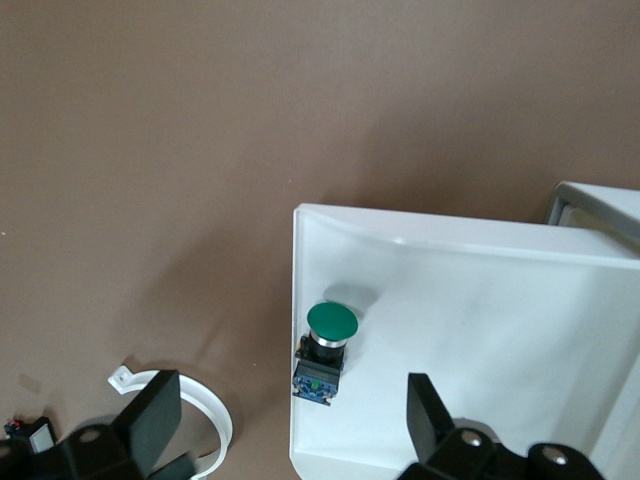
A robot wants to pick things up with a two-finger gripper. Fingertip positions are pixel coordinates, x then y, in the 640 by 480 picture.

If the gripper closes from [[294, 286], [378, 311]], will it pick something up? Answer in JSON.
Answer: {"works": false, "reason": "slips"}

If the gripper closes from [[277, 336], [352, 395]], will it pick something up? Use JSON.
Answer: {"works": true}

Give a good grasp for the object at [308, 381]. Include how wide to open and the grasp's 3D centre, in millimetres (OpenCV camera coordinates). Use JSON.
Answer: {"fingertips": [[288, 331], [359, 354]], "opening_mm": 61, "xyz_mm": [1, 84, 319]}

